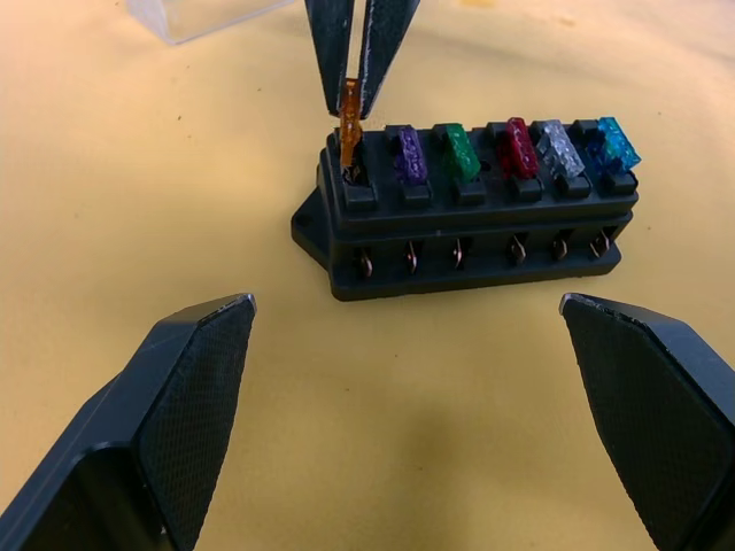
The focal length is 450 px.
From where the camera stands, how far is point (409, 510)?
0.107 m

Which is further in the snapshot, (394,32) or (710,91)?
(710,91)

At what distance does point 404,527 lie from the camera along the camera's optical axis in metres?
0.105

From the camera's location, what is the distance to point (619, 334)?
0.260 feet

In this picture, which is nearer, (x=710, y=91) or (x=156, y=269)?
(x=156, y=269)

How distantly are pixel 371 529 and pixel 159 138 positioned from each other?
154mm

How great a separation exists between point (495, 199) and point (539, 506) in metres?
0.080

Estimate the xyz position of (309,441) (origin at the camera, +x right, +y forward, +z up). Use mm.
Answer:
(-15, 114, -43)

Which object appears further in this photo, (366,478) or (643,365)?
(366,478)

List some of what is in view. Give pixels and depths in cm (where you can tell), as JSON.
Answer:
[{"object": "clear cover", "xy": [194, 13]}, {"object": "orange-yellow fuse", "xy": [351, 122], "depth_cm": 11.4}]

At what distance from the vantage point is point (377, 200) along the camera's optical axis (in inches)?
4.71

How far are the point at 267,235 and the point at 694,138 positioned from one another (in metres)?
0.190

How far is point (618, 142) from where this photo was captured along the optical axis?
0.133 metres

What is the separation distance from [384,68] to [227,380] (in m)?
0.080

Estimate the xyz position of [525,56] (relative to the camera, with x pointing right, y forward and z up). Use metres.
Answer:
(0.078, 0.221, 0.107)

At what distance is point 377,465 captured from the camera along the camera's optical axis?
0.113 meters

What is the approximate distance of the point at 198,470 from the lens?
0.071m

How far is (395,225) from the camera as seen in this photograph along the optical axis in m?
0.122
